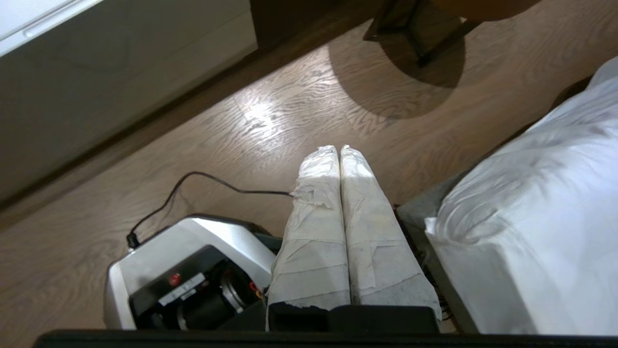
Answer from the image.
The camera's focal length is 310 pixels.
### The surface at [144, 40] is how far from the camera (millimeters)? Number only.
597

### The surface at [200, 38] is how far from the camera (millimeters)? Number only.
712

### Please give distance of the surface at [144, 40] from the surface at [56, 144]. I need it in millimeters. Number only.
426

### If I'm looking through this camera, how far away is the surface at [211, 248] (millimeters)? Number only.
813

